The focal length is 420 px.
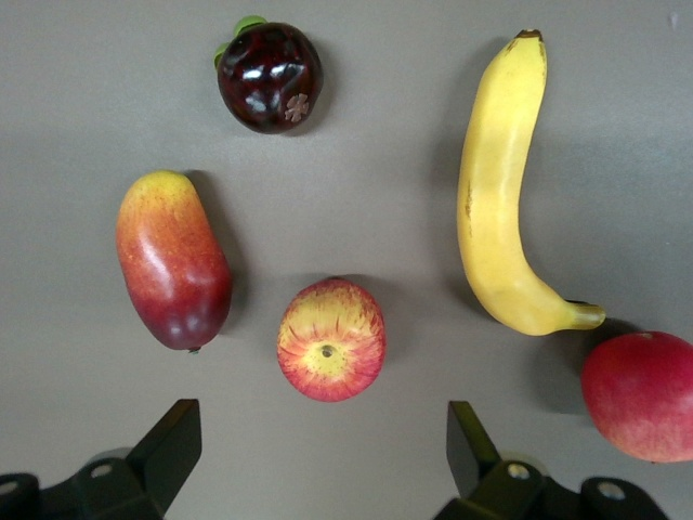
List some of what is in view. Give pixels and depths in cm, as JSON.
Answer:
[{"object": "red-yellow mango", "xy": [173, 260], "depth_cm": 25.8}, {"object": "apple", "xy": [331, 339], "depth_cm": 24.8}, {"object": "banana", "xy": [500, 195], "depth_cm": 24.2}]

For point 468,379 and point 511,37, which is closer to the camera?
point 511,37

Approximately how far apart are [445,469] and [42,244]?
14.42 inches

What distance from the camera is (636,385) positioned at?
24.0 cm

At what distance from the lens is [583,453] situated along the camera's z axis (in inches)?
12.69

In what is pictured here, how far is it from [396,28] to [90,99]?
0.704ft

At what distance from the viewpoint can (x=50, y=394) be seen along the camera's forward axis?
14.28 inches

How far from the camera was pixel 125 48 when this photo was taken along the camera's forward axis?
27.8cm

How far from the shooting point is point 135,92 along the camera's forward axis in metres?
0.285

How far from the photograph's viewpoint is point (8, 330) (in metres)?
0.349

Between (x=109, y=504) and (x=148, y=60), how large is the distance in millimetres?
281

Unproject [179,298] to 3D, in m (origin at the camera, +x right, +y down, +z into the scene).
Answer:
(-0.107, 0.021, 0.263)

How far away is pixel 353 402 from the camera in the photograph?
13.08 inches

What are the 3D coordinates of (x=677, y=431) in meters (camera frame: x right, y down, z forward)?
(0.182, 0.093, 0.232)

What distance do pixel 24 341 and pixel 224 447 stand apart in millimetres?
191

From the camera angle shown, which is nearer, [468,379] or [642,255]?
[642,255]

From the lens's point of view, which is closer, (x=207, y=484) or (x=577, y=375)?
(x=577, y=375)

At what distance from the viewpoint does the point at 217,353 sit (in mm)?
334
